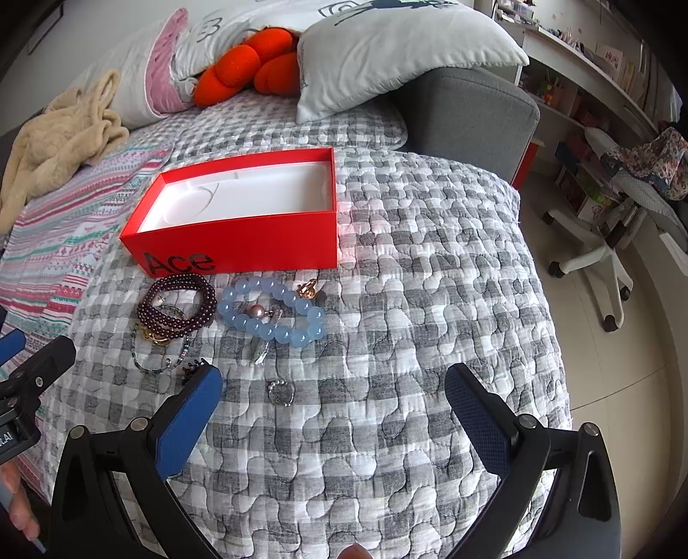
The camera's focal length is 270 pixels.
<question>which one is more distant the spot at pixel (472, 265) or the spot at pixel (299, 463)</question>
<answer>the spot at pixel (472, 265)</answer>
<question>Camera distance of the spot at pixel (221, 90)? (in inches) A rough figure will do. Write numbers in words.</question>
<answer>twenty inches</answer>
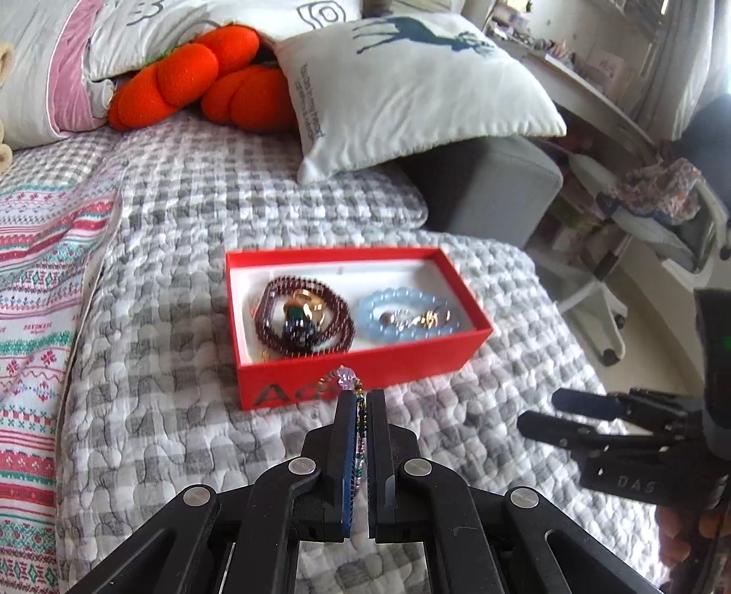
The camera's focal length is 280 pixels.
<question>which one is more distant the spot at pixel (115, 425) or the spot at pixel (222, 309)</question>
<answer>the spot at pixel (222, 309)</answer>
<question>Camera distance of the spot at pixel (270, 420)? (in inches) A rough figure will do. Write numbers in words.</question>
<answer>eight inches</answer>
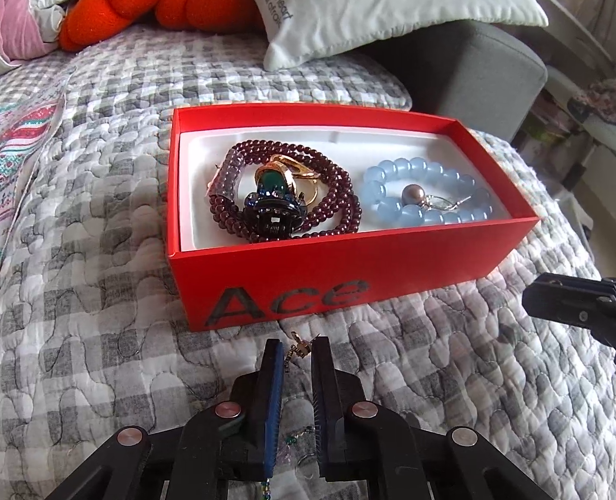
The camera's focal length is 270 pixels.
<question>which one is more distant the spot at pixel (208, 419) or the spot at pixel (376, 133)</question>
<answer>the spot at pixel (376, 133)</answer>
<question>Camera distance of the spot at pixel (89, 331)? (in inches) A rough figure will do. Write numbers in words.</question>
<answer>five inches</answer>
